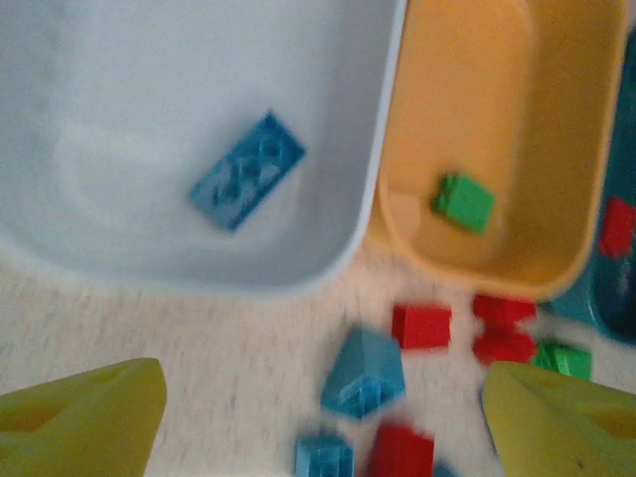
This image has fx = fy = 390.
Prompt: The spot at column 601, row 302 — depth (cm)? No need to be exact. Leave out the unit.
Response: 35

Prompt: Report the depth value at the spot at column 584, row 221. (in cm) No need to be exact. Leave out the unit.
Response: 25

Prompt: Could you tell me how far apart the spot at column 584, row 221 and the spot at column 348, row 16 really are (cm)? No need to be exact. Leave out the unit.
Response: 20

